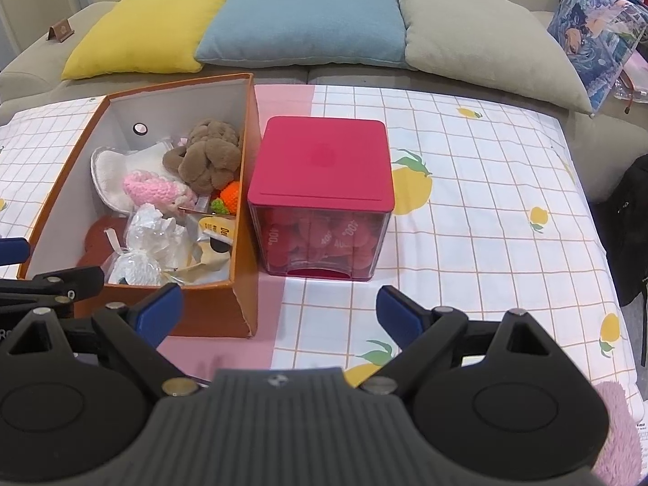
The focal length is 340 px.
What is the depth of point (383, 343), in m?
0.299
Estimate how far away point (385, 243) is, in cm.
37.3
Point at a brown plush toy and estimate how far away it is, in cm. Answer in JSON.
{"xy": [208, 161], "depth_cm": 37.2}
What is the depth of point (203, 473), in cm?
3.5
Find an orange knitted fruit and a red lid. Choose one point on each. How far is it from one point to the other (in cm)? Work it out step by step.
Orange knitted fruit: at (226, 198), depth ≈ 37.2 cm
Red lid: at (319, 163), depth ≈ 29.2 cm
Difference across the image ≈ 9.7 cm
Depth difference = 37.2 - 29.2 = 8.0 cm
Total distance = √(difference across the image² + depth difference²) = √(9.7² + 8.0²) = 12.6 cm
